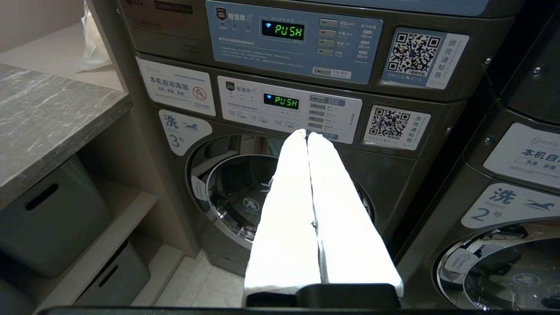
Input: is the surface at <110, 155> further away than 200cm from cam
(yes/no)
Output: No
Input: How far does the camera sit from the surface at <176, 180> in cm? Number only.
Output: 90.5
Input: Which is farther out, the surface at <249, 146> or the surface at <463, 168>?
Output: surface at <249, 146>
Input: Does the camera see the surface at <394, 45> from a shorter distance than the surface at <24, 228>? (yes/no)
Output: Yes
Input: Is the surface at <238, 130> nearer than 100cm to the camera or not? (yes/no)
Output: Yes
